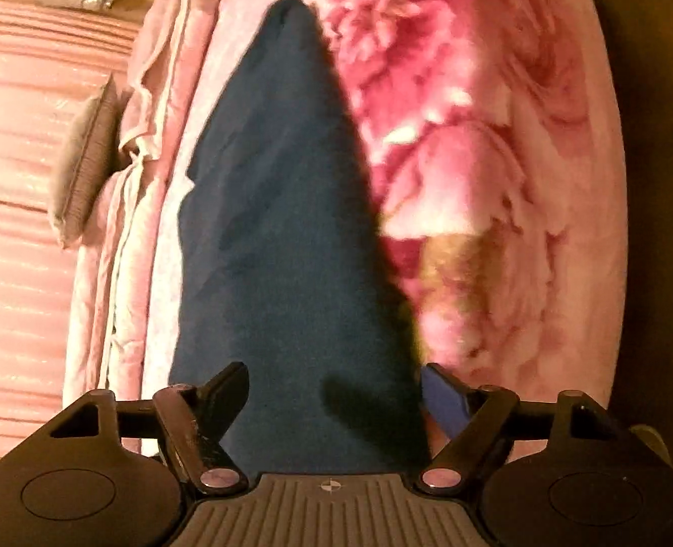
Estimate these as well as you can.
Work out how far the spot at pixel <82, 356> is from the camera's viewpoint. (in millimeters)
It's 694 mm away.
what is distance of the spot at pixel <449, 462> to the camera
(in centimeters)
Maybe 6 cm.
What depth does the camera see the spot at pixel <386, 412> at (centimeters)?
Close to 15 cm.
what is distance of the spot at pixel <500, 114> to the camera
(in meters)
Approximately 0.16 m.
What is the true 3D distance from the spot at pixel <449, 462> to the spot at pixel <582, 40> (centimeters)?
Around 34 cm.
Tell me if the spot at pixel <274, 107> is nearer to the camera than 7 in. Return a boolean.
False
